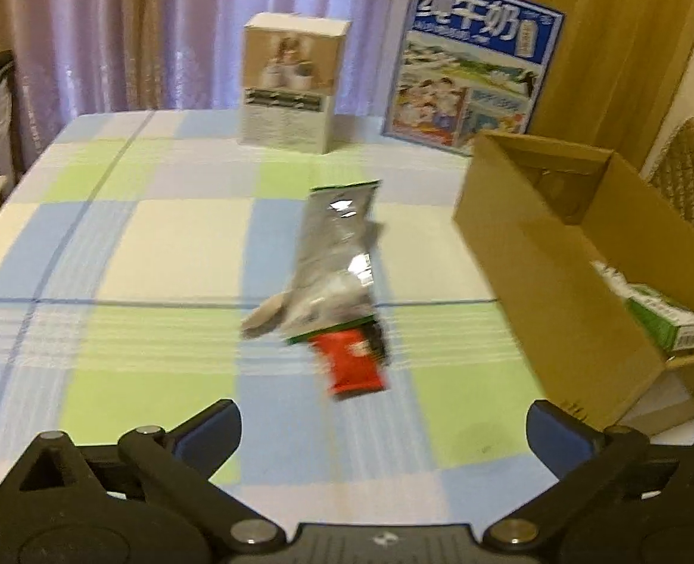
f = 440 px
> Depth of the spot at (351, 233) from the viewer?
389 millimeters
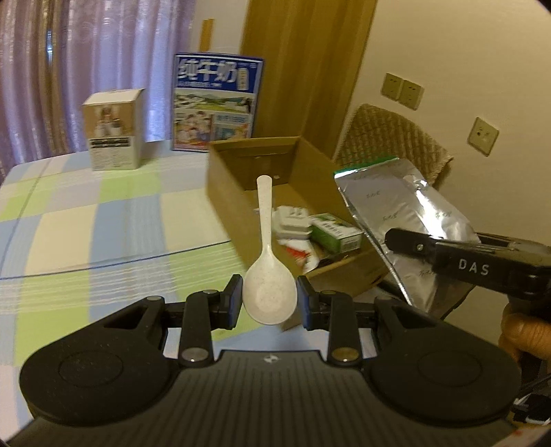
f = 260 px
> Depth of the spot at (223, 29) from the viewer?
721 millimeters
